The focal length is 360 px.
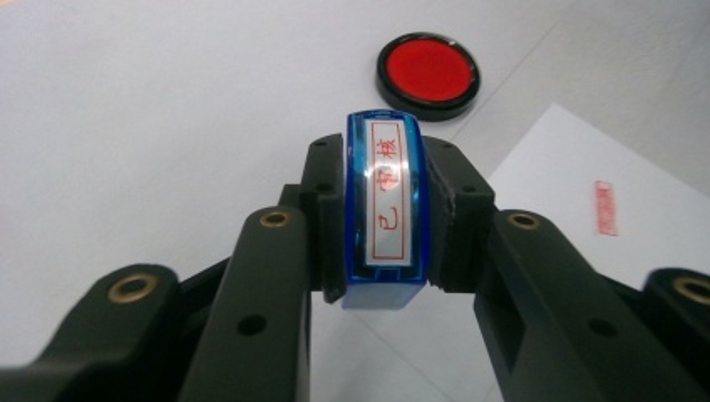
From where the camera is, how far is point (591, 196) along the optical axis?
21.5 centimetres

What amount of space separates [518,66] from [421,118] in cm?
9.4

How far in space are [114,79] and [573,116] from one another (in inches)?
11.83

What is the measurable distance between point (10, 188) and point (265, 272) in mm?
208

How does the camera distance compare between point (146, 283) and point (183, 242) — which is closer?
point (146, 283)

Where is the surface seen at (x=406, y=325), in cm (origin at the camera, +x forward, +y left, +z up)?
(17.4, -2.4, -6.0)

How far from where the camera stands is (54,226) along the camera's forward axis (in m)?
0.182

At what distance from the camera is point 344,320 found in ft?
0.569

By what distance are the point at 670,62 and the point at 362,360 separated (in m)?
0.316

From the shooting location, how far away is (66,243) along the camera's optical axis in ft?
0.588

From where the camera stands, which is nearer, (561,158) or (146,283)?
(146,283)

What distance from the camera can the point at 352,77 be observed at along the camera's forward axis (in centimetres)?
24.4

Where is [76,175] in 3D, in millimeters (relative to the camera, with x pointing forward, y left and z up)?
(196, 152, 14)

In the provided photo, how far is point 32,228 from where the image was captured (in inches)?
7.13

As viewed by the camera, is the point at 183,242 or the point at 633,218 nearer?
the point at 183,242

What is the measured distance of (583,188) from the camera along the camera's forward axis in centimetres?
21.8

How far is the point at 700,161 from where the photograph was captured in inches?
9.21

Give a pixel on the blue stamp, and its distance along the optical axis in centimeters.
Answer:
(384,208), 9.9 centimeters
